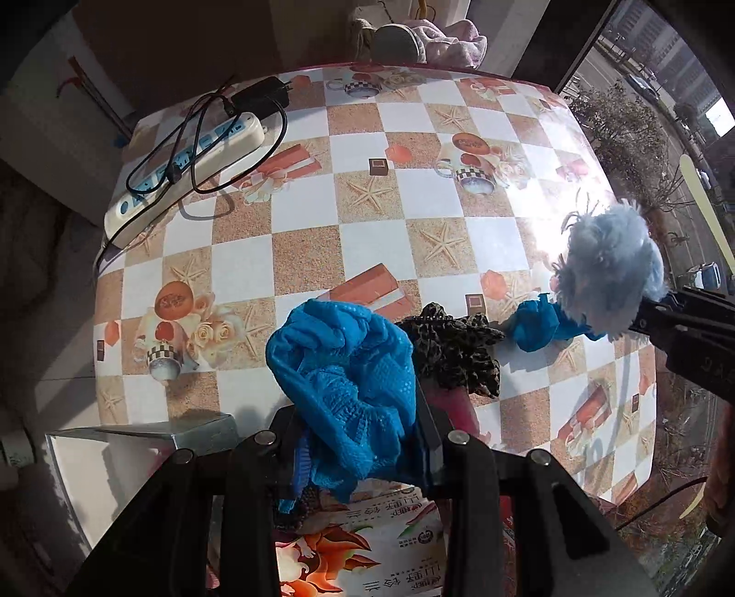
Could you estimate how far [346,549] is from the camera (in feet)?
0.510

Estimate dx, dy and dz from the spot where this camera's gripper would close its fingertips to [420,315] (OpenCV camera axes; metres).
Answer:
(0.051, -0.033, 0.106)

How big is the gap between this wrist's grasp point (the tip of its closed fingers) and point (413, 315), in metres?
0.135

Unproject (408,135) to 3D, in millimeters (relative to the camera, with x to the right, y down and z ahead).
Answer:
(57, -214, 289)

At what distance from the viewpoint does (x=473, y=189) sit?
279 millimetres

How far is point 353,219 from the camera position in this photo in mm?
265

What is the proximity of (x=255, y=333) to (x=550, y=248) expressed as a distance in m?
0.332

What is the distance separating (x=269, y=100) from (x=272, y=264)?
0.223m

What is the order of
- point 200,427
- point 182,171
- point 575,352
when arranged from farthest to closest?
point 575,352
point 182,171
point 200,427

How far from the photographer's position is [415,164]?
27.9 centimetres

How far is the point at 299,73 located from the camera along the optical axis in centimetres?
30.4

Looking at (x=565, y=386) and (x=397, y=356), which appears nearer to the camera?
(x=397, y=356)

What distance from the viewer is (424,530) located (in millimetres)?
162

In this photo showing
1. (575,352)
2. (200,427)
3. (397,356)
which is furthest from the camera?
(575,352)

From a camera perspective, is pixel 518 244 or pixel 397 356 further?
pixel 518 244

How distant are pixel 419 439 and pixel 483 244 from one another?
0.244 m

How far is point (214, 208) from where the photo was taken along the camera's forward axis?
0.263 m

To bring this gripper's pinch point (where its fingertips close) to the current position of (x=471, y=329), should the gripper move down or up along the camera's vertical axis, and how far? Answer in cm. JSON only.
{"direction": "up", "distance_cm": 2.2}

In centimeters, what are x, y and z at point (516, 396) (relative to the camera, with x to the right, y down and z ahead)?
(15.5, 8.3, 24.2)

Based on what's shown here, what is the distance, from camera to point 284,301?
250mm

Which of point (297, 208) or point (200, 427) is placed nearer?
point (200, 427)

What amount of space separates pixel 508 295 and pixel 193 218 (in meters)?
0.346

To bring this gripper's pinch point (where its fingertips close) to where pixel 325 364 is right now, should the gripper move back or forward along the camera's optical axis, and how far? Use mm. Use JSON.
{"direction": "back", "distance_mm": 43}

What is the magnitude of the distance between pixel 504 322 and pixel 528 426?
113mm

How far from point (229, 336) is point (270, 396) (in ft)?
0.221

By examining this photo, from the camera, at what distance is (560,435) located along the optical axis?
0.235 meters

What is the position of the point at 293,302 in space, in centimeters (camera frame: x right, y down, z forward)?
(-6.0, -0.9, 25.0)
